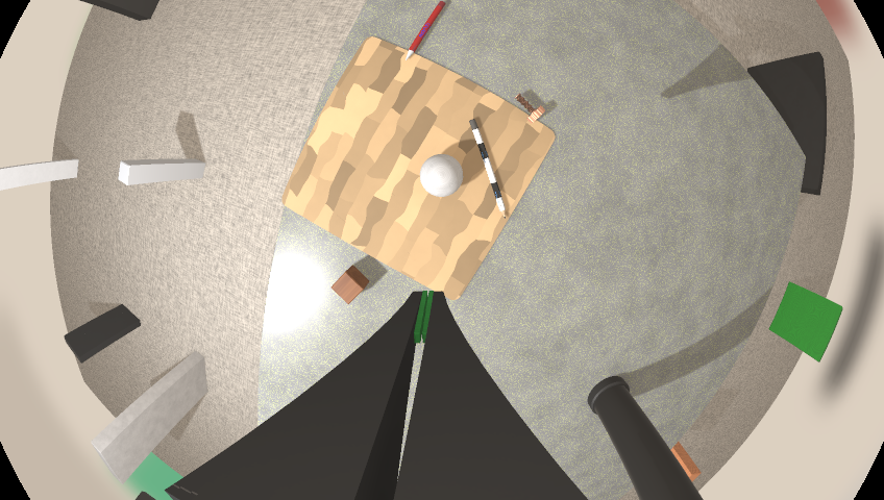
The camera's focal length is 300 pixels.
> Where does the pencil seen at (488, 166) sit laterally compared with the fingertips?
65mm right
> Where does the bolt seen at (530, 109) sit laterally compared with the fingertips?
123mm right
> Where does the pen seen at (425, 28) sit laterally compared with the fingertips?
22mm left
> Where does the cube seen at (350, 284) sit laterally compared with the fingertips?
130mm left
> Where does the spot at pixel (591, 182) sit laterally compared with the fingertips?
229mm right
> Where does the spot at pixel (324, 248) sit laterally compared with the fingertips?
182mm left
